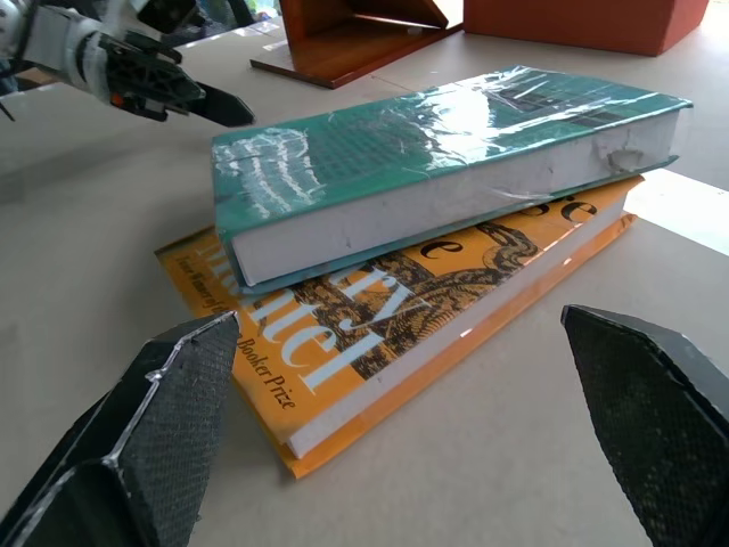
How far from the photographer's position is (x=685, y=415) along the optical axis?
2.45 inches

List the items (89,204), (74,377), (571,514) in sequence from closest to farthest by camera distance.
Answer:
(571,514) → (74,377) → (89,204)

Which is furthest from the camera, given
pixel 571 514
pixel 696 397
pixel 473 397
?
pixel 473 397

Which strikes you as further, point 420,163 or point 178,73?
point 178,73

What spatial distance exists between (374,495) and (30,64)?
1.336ft

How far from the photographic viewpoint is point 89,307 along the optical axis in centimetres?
26.2

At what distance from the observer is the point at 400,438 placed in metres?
0.176

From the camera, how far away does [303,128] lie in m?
0.284

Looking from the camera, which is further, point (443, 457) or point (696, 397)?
point (443, 457)

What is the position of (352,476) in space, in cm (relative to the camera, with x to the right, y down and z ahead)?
(-0.2, 7.6, 16.7)

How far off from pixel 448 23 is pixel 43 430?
546mm

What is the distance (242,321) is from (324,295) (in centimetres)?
3.8

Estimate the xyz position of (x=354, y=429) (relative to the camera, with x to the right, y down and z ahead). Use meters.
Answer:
(-0.002, 0.061, 0.176)

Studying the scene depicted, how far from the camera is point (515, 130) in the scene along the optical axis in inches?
8.82

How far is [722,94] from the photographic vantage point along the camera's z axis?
0.333m

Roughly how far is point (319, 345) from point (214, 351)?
0.308 feet

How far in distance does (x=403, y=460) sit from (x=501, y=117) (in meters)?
0.181

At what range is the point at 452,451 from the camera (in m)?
0.169

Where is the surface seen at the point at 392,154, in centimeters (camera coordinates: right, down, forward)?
(1.7, -5.9, 22.4)

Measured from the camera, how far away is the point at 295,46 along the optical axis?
56.1 cm

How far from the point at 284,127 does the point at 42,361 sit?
194 mm

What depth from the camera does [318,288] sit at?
0.206 meters
